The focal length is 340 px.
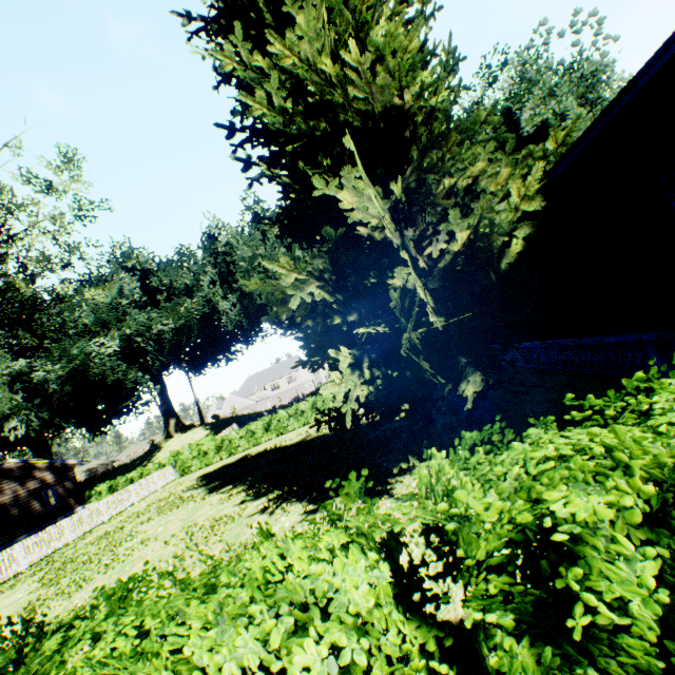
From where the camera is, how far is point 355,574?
157 centimetres

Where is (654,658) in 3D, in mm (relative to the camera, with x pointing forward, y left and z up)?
(1350, -1267, -1284)

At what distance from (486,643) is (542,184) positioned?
21.6 ft

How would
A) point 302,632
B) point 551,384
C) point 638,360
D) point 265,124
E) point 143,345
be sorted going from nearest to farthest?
point 302,632
point 638,360
point 551,384
point 265,124
point 143,345

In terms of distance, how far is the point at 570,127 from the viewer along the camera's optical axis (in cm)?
657

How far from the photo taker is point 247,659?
1.35 metres

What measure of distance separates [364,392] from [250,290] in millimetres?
3679

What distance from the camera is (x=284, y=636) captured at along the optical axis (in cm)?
144

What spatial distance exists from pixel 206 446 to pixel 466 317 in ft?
86.0

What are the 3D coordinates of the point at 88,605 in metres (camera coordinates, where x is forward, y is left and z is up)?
(8.36, 6.18, -6.65)

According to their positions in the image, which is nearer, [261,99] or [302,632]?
[302,632]

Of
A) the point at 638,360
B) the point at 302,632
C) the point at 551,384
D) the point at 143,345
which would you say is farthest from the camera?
the point at 143,345

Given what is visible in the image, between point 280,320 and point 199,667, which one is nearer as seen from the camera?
point 199,667

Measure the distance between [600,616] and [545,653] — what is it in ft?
0.83

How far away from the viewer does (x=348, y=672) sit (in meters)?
1.36

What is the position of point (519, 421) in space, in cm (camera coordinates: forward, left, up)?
(827, -446, -206)

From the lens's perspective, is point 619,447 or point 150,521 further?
point 150,521

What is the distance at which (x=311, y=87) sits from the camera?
7301 mm

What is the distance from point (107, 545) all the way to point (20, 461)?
19027 mm

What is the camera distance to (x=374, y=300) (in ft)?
28.0

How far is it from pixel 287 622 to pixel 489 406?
8.66 meters

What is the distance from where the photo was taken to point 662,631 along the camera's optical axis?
1.42m

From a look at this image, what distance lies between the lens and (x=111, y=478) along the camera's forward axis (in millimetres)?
52031
